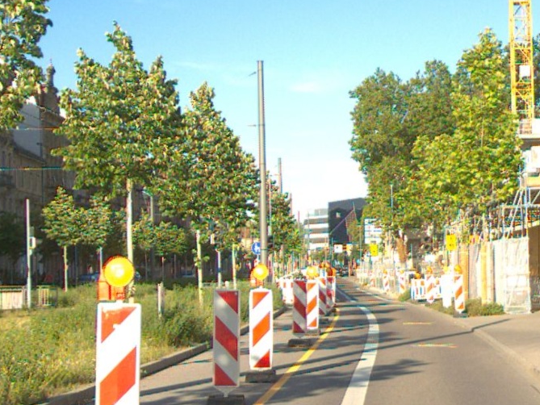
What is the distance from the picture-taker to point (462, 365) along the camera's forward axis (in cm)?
2095

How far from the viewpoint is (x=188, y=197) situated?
35.6 metres

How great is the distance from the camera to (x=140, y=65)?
25.7 m

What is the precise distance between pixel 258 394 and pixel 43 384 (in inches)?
101

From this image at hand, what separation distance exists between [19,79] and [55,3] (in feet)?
3.18

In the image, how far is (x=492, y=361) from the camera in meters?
21.3

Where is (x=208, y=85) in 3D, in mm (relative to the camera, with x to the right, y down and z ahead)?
(-1630, -3006, 36143)

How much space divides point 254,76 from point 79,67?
3009 cm

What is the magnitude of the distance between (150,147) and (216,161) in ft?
34.2

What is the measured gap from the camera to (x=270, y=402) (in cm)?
1526

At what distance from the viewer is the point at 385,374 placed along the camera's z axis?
19.0 m

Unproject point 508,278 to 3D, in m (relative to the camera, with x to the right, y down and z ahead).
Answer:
(7.40, 2.26, 40.15)

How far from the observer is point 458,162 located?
42.4 metres

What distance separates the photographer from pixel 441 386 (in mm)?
17193

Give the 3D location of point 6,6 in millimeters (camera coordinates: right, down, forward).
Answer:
(-3075, -2212, 16155)

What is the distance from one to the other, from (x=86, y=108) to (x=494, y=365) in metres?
10.2

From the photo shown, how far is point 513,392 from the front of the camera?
52.8 ft

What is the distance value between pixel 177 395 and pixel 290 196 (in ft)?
176
